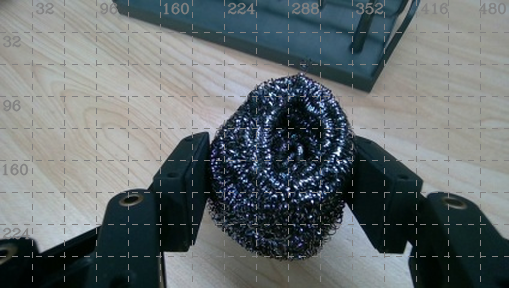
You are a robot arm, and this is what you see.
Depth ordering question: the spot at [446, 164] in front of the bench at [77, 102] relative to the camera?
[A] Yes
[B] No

A

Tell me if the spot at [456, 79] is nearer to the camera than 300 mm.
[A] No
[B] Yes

B

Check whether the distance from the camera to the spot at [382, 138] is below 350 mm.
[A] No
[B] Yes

B

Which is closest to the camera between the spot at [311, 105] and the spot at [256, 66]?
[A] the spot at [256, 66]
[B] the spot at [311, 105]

B

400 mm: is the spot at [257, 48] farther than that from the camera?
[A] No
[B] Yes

A

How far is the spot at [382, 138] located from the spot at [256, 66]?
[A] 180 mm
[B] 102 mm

B

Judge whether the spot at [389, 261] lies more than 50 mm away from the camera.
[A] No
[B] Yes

B

